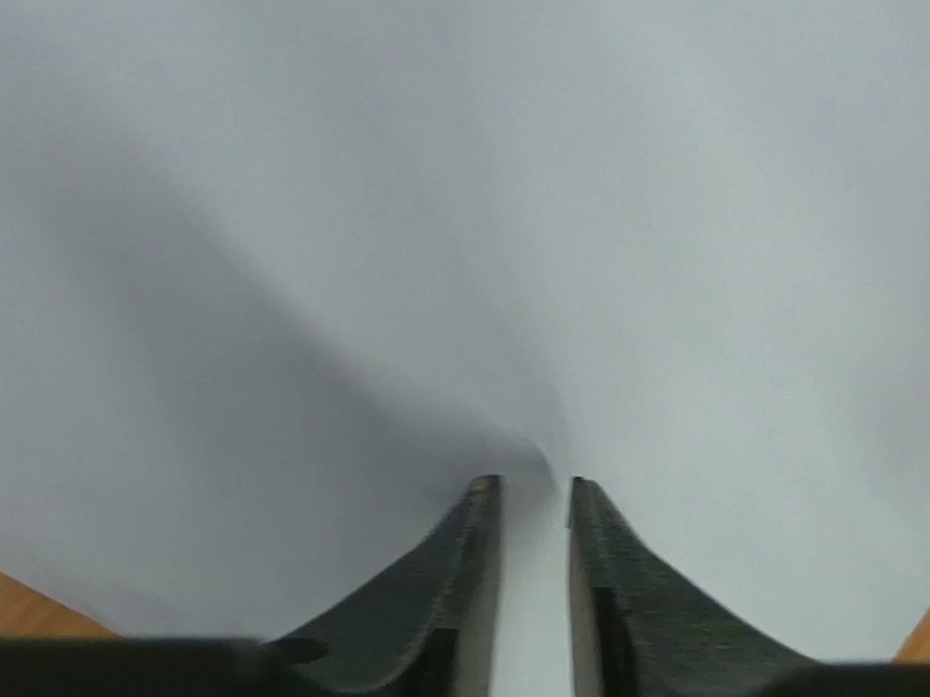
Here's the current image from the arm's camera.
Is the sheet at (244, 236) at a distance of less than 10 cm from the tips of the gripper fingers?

yep

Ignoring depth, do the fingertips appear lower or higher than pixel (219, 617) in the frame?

higher

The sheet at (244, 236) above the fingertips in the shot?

yep

